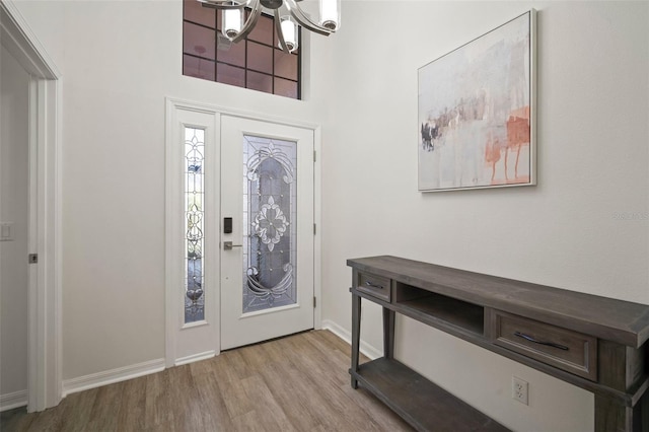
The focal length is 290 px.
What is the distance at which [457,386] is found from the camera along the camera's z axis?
1.74 m

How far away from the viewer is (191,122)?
233 cm

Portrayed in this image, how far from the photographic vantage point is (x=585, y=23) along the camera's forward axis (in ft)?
4.00

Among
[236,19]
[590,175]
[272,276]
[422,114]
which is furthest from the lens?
[272,276]

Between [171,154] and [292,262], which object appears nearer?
[171,154]

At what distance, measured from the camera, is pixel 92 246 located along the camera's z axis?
2.02 metres

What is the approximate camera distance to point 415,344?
2.03 metres

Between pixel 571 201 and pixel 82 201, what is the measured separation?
287 centimetres

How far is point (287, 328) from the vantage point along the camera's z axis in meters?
2.80

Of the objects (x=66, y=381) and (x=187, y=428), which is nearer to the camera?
(x=187, y=428)

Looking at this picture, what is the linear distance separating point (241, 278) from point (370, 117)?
5.95 feet

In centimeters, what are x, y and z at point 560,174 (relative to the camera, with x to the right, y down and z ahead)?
(107, -19, 130)

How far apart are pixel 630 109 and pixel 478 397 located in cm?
157

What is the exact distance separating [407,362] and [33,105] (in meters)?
2.98

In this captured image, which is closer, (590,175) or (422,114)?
(590,175)

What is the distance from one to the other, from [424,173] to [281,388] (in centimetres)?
178

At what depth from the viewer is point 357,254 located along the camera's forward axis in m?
2.59

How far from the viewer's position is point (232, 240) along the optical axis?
98.9 inches

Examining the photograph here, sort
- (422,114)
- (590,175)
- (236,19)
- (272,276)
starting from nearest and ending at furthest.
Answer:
(590,175) < (236,19) < (422,114) < (272,276)

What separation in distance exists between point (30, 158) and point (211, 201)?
1.10m

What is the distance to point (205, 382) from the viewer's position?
2062 millimetres

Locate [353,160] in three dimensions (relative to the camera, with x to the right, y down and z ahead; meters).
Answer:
(0.27, -0.51, 2.63)

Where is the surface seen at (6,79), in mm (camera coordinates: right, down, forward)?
(-1951, -837, 1750)
